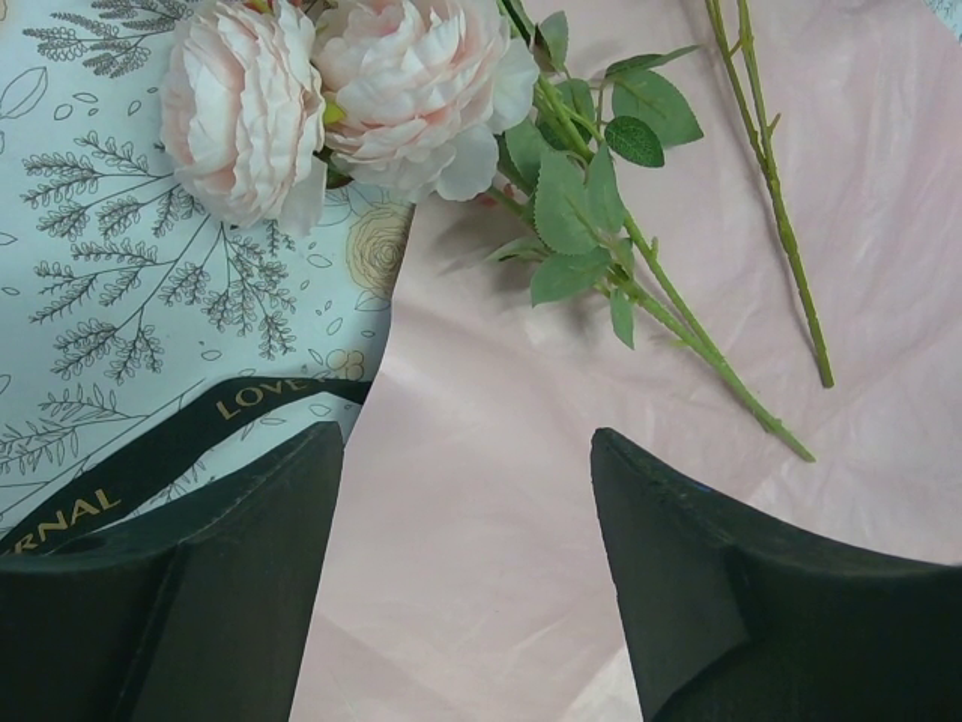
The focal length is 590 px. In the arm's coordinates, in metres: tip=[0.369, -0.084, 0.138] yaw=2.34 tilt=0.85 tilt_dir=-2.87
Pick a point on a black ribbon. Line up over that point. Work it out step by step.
Black ribbon: pixel (158, 458)
Spot straight below the gripper: (337, 369)
Error right in the picture ≈ -0.071 m
Error up in the picture ≈ -0.029 m
Picture right, in the arm's axes = (cos(yaw), sin(yaw)) = (cos(2.34), sin(2.34)) = (-0.696, 0.718)
Picture up, in the arm's axes = (-sin(yaw), cos(yaw)) = (-0.718, -0.696)
Move = error right · picture right + error up · picture up = -0.071 · (-0.696, 0.718) + (-0.029) · (-0.718, -0.696) = (0.070, -0.031) m
New position = tip + move = (0.369, -0.084) + (0.070, -0.031) = (0.439, -0.115) m
Length of the move = √(0.070² + (-0.031)²) = 0.077 m
Already lined up (within 0.02 m)? 0.077 ≥ 0.02, so no
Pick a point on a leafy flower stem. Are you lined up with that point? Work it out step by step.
Leafy flower stem: pixel (759, 131)
Spot straight below the gripper: (337, 369)
Error right in the picture ≈ 0.248 m
Error up in the picture ≈ 0.123 m
Picture right, in the arm's axes = (cos(yaw), sin(yaw)) = (cos(2.34), sin(2.34)) = (-0.696, 0.718)
Picture up, in the arm's axes = (-sin(yaw), cos(yaw)) = (-0.718, -0.696)
Move = error right · picture right + error up · picture up = 0.248 · (-0.696, 0.718) + 0.123 · (-0.718, -0.696) = (-0.261, 0.092) m
New position = tip + move = (0.369, -0.084) + (-0.261, 0.092) = (0.108, 0.008) m
Length of the move = √((-0.261)² + 0.092²) = 0.277 m
Lined up (within 0.02 m)? 0.277 ≥ 0.02, so no
